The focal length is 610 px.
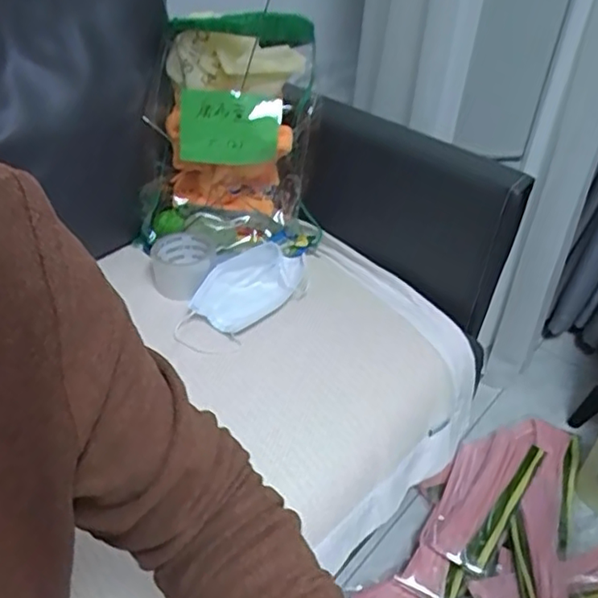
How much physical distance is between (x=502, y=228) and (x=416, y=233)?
208 mm

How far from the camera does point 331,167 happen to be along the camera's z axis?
1.100 metres

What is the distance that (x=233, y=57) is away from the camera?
826 millimetres

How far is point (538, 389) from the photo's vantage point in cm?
133.7

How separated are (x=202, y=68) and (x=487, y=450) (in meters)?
0.819

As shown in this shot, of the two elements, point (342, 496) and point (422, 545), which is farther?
point (422, 545)

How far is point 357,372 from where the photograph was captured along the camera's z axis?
31.68 inches

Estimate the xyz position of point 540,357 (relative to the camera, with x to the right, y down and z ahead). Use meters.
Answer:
(0.560, 0.136, 1.430)

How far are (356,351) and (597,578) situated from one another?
566mm

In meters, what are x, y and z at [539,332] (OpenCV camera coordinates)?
(0.566, 0.079, 1.451)

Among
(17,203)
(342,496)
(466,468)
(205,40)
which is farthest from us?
(466,468)

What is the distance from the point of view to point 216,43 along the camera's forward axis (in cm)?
83.4

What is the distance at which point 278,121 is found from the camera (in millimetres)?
844

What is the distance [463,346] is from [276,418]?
0.948ft

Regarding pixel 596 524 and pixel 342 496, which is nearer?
pixel 342 496

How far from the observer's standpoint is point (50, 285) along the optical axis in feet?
0.800

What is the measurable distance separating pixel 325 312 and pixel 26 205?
26.15 inches

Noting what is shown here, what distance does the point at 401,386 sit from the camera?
2.627 ft

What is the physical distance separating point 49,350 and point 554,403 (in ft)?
4.059

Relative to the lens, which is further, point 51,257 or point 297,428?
point 297,428

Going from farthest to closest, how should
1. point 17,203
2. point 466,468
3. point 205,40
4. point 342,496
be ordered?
point 466,468, point 205,40, point 342,496, point 17,203

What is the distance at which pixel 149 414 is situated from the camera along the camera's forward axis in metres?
0.323

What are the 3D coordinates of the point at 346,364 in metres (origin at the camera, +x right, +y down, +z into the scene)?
(0.063, 0.086, 0.815)
